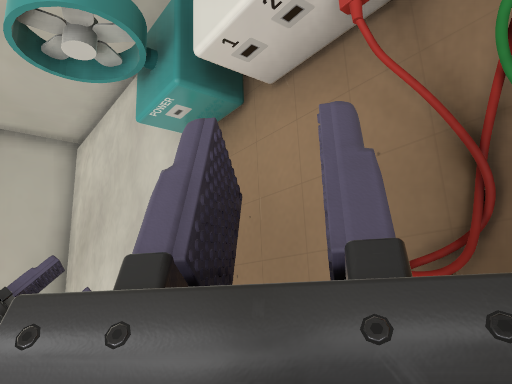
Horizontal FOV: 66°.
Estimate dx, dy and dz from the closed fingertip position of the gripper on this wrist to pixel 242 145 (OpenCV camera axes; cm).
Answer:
(-1.9, -2.9, 21.8)

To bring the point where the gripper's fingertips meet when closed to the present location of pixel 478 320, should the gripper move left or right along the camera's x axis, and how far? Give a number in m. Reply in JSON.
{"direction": "right", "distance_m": 0.026}

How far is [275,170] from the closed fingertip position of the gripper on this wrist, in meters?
0.176

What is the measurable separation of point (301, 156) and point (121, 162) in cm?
42.2

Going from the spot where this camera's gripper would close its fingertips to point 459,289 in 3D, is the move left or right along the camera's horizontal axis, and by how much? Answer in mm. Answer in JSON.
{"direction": "right", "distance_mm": 25}

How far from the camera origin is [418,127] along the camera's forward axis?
213 millimetres

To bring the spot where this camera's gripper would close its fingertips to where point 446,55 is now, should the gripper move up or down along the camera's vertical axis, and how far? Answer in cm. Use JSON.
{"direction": "up", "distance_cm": 6.0}

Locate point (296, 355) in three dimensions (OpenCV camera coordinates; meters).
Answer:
(0.006, 0.025, 0.059)

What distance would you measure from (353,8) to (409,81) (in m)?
0.047

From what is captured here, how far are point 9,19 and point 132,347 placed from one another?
305 millimetres

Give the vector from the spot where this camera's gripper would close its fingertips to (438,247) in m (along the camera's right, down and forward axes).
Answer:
(0.085, 0.040, 0.065)

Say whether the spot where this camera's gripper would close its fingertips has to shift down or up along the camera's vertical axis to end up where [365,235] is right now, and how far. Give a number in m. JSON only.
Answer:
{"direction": "down", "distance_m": 0.021}

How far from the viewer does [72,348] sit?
0.067 meters

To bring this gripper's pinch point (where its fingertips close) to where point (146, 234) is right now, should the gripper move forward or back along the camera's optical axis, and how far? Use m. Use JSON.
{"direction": "back", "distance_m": 0.040}

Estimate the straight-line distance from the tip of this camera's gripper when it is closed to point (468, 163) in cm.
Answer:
11.2

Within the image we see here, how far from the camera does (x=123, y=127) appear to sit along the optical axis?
2.102ft

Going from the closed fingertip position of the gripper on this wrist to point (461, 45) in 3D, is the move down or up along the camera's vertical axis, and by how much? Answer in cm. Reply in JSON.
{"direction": "up", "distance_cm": 6.3}

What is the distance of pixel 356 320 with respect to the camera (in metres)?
0.061

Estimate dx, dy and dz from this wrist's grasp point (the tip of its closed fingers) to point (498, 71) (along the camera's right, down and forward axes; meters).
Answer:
(0.092, -0.037, 0.029)

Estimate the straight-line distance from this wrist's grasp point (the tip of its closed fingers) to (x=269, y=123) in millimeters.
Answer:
195
